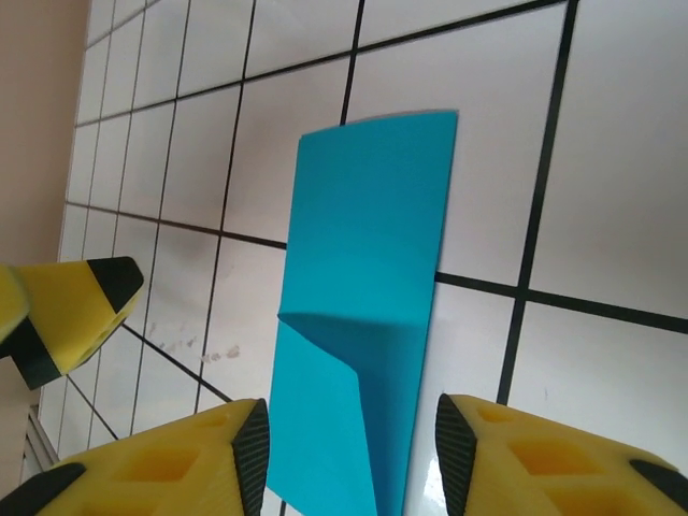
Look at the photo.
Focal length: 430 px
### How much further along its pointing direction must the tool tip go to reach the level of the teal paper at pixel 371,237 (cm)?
10.8 centimetres

